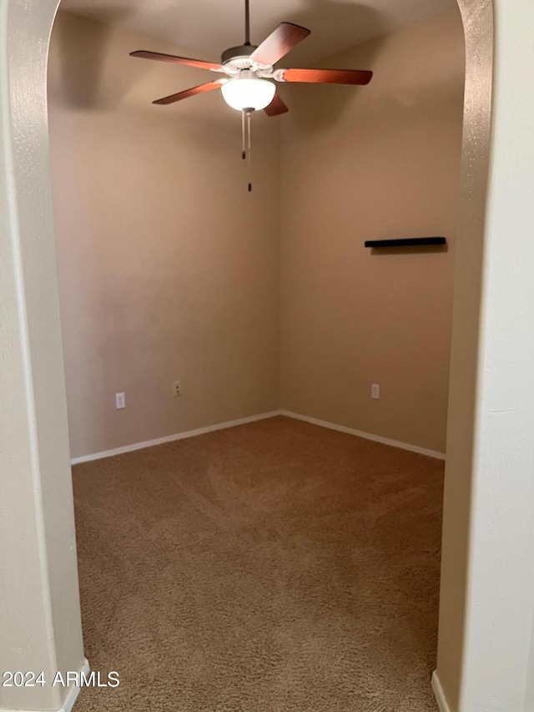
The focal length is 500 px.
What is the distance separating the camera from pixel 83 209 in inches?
128

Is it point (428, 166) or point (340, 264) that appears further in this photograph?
point (340, 264)

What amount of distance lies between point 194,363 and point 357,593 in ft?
7.64

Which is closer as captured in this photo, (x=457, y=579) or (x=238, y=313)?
(x=457, y=579)

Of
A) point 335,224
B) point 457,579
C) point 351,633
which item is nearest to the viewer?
point 457,579

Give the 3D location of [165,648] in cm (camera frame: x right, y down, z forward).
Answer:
(-34, 98, 168)

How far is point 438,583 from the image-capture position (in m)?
2.02

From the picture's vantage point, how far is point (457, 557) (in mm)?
1318

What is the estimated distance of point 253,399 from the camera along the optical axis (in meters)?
4.33

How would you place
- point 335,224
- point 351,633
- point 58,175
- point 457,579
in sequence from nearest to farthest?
point 457,579 → point 351,633 → point 58,175 → point 335,224

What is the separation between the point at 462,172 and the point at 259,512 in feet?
6.38

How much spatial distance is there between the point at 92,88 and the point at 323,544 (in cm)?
303

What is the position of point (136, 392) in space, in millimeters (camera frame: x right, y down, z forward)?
(-941, 265, 3629)

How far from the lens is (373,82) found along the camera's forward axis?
3514 millimetres

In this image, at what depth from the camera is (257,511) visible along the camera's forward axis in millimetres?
2658

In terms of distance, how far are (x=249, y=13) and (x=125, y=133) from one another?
3.53 feet

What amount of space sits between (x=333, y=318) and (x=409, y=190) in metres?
1.10

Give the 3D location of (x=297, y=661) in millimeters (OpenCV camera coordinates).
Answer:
(98, 983, 1621)

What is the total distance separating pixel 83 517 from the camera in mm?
2598

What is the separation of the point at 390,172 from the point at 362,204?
0.97 ft

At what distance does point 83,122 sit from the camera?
10.5 feet

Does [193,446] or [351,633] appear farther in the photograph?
[193,446]

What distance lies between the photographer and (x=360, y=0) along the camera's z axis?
292cm
